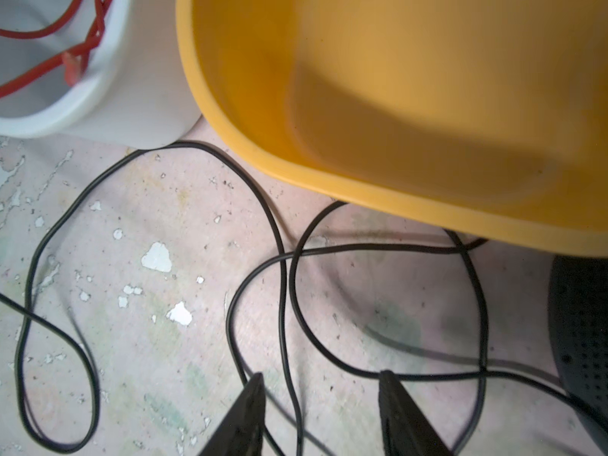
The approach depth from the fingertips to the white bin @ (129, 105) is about 5.6 centimetres.
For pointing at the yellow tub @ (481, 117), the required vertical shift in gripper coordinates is up.
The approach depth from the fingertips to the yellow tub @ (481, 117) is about 6.9 centimetres.
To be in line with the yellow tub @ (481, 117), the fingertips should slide 7.8 centimetres to the right.
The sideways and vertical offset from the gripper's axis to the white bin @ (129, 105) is 7.6 centimetres to the left and 8.6 centimetres up.
